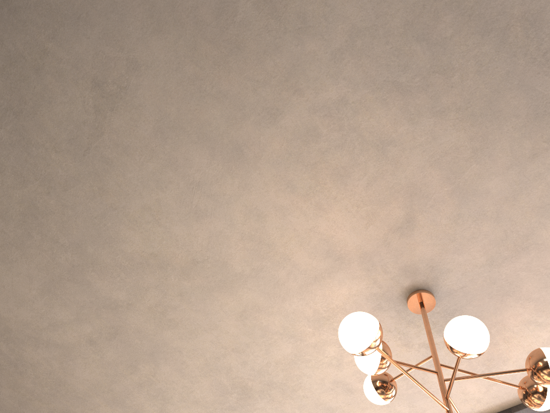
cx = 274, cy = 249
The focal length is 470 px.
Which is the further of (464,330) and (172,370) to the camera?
(172,370)

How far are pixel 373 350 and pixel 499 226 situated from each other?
1.22 m

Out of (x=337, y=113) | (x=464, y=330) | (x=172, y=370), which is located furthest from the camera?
(x=172, y=370)

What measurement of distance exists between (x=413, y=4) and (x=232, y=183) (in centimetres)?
127

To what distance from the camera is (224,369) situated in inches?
138

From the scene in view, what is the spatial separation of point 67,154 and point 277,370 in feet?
6.56

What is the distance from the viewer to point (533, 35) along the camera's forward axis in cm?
217

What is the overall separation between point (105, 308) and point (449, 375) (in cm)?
244

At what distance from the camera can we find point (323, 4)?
7.20 ft

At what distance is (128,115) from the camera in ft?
8.44

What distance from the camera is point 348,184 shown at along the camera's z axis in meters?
2.64

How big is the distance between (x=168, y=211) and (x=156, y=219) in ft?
0.32

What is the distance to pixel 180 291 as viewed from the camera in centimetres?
316

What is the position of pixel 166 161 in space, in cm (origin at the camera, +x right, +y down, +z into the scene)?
(-61, -50, 269)

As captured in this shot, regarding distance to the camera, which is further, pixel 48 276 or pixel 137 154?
pixel 48 276

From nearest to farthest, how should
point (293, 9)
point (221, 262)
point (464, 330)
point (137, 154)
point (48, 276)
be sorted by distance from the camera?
point (464, 330)
point (293, 9)
point (137, 154)
point (221, 262)
point (48, 276)

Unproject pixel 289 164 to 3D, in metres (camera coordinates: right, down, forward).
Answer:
(0.08, -0.47, 2.62)

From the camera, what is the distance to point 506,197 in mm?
2583

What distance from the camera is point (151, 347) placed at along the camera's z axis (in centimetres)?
346

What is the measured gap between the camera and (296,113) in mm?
2470

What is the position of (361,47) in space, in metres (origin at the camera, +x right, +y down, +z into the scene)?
(0.42, -0.97, 2.27)

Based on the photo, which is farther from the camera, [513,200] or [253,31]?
[513,200]

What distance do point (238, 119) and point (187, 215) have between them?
681 mm
